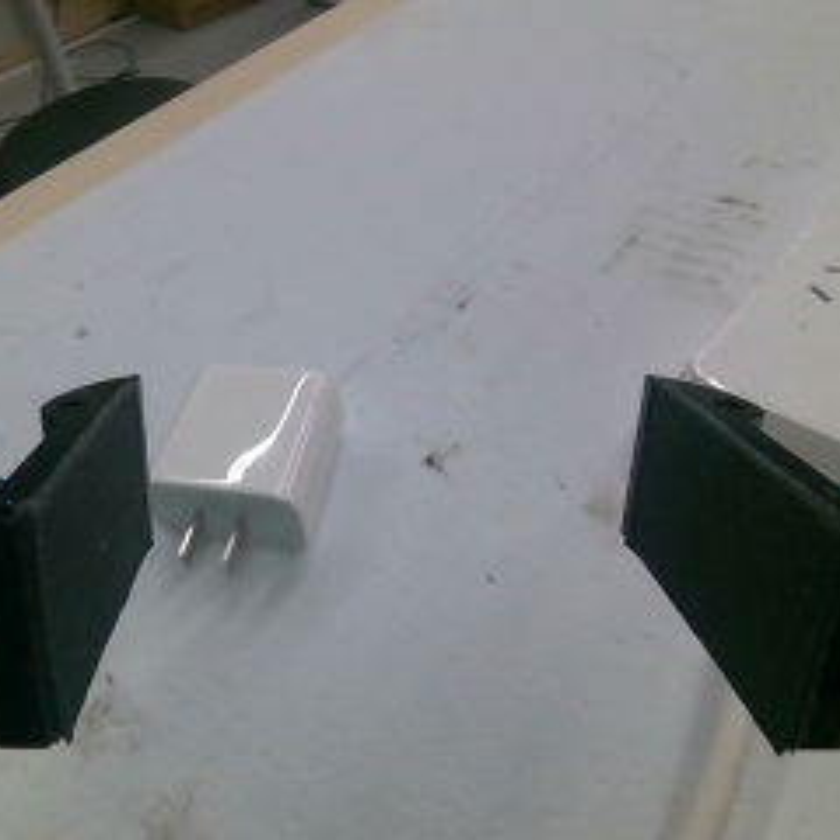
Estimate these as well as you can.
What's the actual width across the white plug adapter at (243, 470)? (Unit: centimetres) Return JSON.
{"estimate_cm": 5}
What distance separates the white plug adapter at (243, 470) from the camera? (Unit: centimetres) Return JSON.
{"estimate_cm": 21}
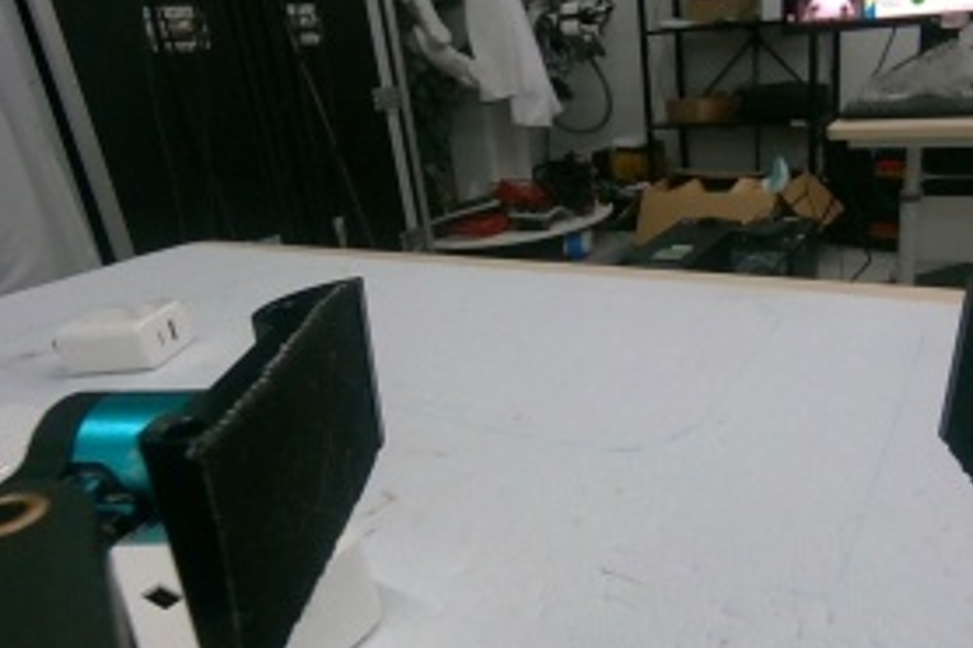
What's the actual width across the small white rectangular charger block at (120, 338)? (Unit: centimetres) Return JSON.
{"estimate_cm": 3}
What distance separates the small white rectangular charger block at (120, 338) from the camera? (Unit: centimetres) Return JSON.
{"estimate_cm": 41}
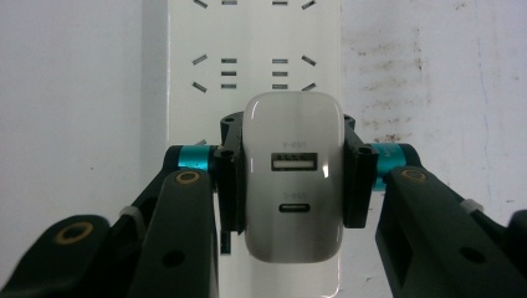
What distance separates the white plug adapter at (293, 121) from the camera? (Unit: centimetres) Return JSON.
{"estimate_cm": 9}
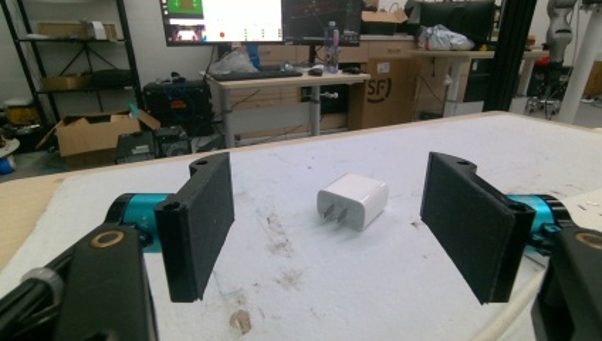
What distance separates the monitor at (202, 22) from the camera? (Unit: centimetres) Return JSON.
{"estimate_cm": 152}
